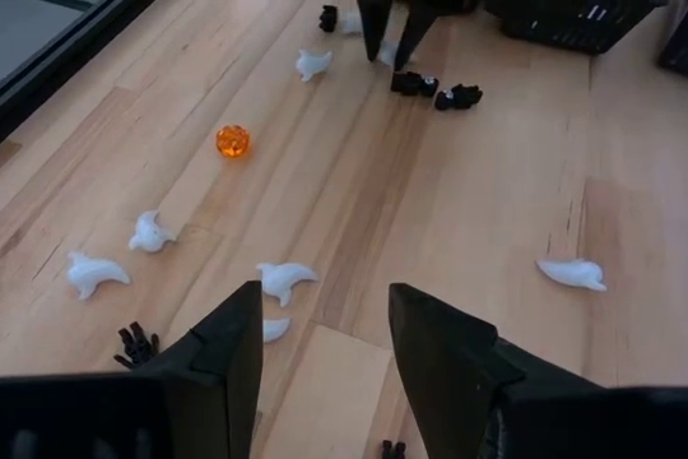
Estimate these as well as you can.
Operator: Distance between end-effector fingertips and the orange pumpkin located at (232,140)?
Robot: 19.6 centimeters
